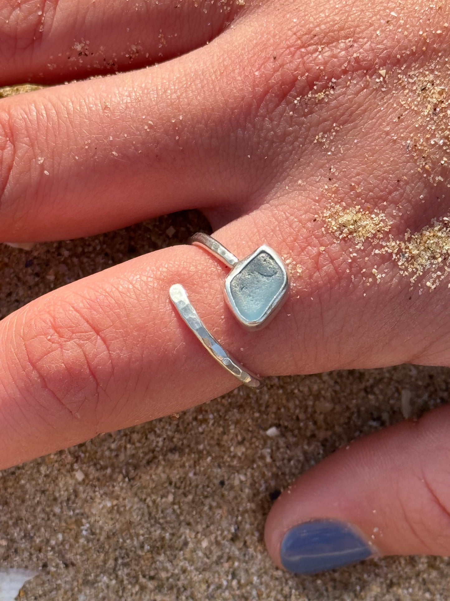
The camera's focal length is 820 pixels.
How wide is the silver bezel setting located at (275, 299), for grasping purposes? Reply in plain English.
Best guess: 0.007 meters.

